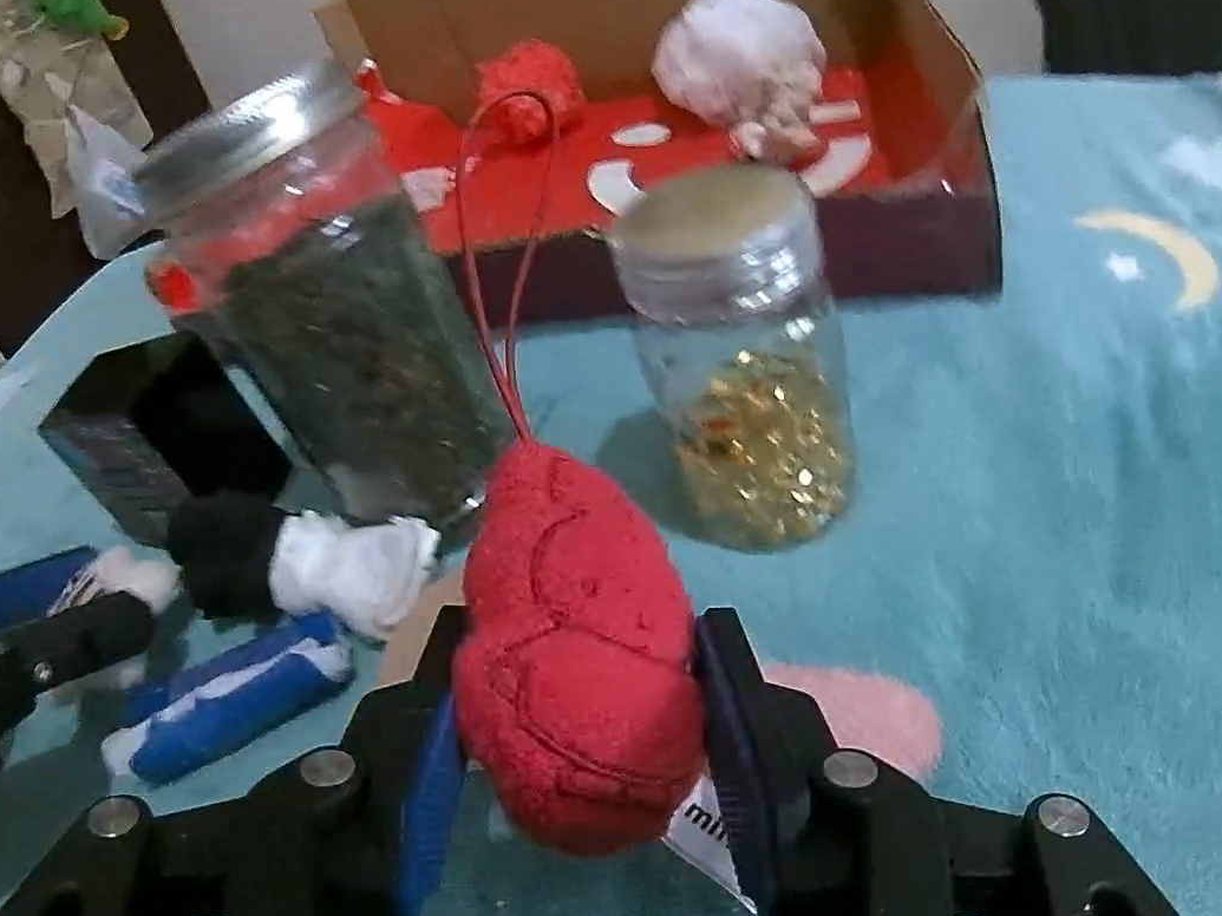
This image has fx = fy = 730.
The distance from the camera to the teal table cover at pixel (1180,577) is 11.8 centimetres.
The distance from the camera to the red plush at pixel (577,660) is 9.9 centimetres.
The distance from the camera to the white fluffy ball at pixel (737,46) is 31.8 centimetres.
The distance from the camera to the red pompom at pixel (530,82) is 38.4 centimetres.
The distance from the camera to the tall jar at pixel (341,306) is 14.9 centimetres.
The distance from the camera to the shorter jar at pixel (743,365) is 13.4 centimetres.
